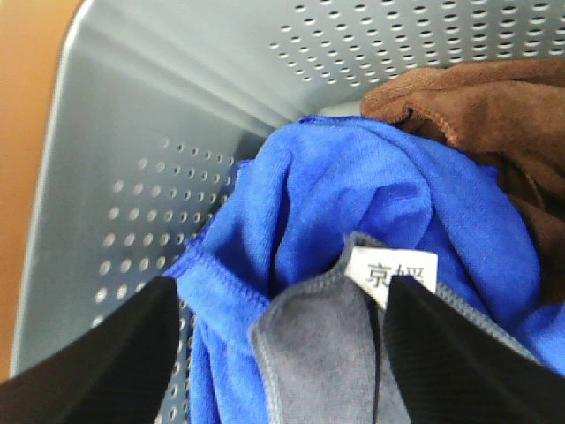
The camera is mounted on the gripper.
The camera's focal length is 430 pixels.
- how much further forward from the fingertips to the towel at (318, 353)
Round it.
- about 3 centimetres
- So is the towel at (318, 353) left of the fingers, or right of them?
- right
